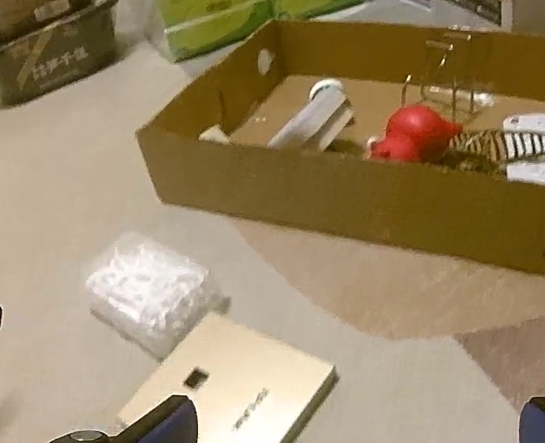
The surface at [419, 131] appears at a camera distance of 15 inches.
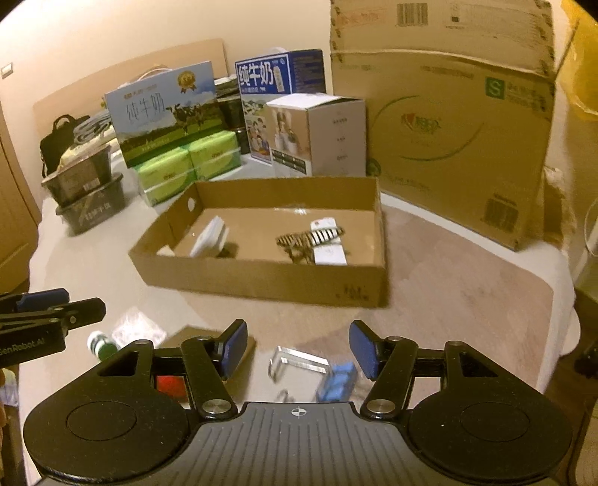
The surface at [302, 243] appears at a camera distance of 15 inches.
